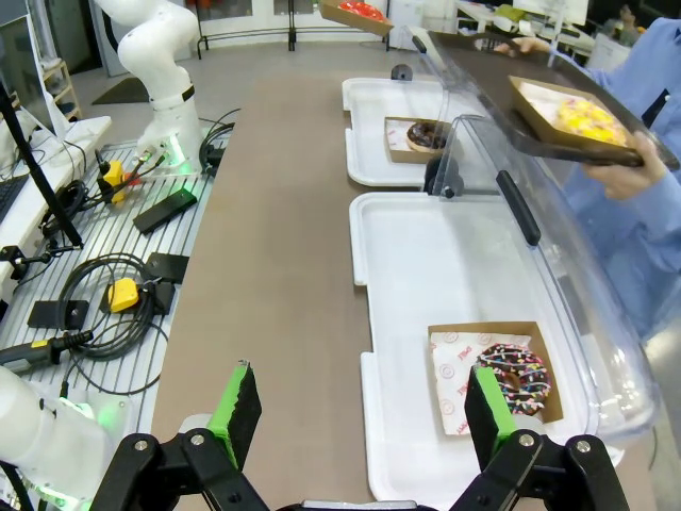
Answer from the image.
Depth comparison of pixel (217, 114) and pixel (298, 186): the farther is pixel (217, 114).
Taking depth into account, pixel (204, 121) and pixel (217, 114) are 1.79 m apart.
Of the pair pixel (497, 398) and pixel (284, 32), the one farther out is pixel (284, 32).
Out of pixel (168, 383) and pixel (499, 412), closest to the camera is pixel (499, 412).
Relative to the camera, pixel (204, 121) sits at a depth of 1.04 m.
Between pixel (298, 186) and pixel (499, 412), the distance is 0.59 m.
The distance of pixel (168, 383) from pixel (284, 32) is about 4.30 m.
